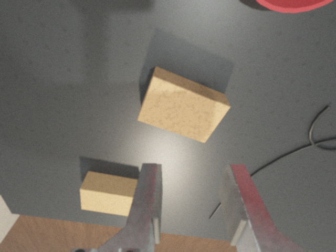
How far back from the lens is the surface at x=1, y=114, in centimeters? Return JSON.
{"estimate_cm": 25.3}

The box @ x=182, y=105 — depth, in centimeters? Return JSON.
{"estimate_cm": 20.0}

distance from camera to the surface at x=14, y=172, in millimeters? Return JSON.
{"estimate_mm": 330}

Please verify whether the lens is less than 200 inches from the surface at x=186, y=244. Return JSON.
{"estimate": true}

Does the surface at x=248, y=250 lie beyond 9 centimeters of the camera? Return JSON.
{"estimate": false}

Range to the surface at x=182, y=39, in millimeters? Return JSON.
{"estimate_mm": 190}

